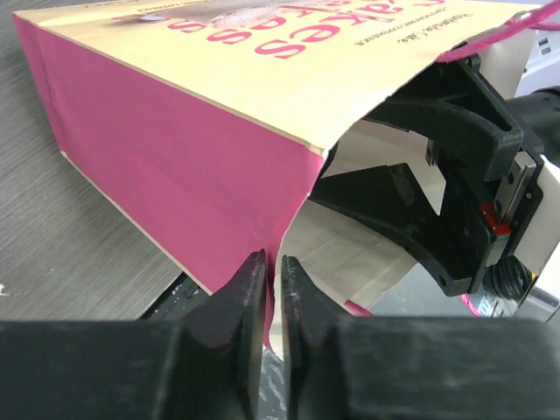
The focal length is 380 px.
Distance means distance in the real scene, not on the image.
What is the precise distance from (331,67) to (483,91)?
66 millimetres

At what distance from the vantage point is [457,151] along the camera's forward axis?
158 millimetres

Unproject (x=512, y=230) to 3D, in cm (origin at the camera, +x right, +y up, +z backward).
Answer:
(11.2, -1.0, -18.2)

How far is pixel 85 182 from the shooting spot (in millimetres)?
329

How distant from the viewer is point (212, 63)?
0.149 meters

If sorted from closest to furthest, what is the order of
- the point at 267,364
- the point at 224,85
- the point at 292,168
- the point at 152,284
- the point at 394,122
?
the point at 292,168 → the point at 224,85 → the point at 394,122 → the point at 152,284 → the point at 267,364

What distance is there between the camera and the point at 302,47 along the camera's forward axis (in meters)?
0.154

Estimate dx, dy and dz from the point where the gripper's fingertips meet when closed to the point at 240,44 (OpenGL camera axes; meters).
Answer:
(-0.014, 0.090, -0.014)

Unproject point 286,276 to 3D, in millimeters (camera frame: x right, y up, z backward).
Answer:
(2, -20, -111)

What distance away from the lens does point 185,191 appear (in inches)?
6.63

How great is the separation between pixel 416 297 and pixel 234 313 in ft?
1.815

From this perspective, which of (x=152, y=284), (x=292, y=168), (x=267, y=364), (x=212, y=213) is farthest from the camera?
(x=267, y=364)

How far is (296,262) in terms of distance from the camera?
126 mm

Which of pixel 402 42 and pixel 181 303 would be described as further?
pixel 181 303

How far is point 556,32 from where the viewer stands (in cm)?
39.3

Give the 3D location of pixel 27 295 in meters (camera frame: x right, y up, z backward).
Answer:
(-0.202, -0.068, -0.299)

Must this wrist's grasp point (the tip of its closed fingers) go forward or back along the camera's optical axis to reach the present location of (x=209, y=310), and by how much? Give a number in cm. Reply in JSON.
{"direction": "back", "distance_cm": 6.4}

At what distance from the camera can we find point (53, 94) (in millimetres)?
252

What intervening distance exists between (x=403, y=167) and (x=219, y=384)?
240 mm

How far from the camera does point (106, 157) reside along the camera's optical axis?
22.6 centimetres

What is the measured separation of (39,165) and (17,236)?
0.060m

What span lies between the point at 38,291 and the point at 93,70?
20.7 cm

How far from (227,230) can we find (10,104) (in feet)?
0.847

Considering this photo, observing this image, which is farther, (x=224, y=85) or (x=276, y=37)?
(x=276, y=37)

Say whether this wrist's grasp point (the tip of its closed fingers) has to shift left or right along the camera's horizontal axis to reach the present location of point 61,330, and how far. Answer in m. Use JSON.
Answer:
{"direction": "left", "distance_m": 0.016}

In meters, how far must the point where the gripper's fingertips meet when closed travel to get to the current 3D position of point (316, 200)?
0.121

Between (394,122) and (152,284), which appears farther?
(152,284)
